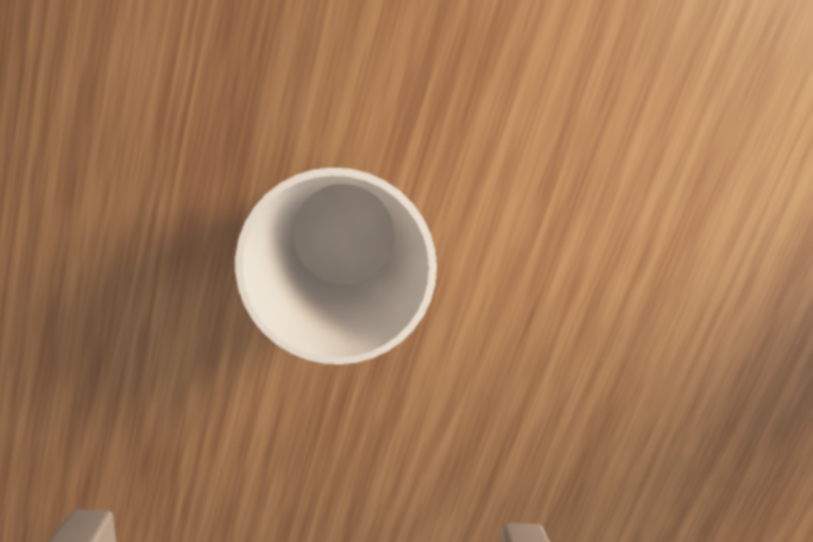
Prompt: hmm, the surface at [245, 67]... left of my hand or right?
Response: left

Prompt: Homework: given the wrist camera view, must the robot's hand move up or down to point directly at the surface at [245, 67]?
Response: up

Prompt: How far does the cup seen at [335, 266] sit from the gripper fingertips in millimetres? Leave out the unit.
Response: 266

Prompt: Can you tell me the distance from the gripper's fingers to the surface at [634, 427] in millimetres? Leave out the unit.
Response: 333

